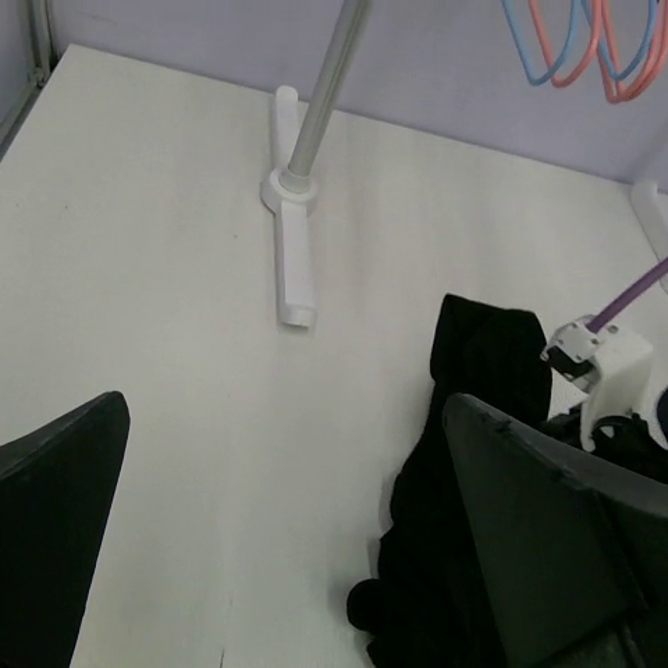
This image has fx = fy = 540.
<question>Test item: indicate whether the black garment at pixel (425, 613) is located left or right of the gripper.</question>
<answer>Right</answer>
<question>Depth to the black garment at pixel (425, 613), please. Roughly is fine. Write numbers in words.</question>
<answer>Thirty-six centimetres</answer>
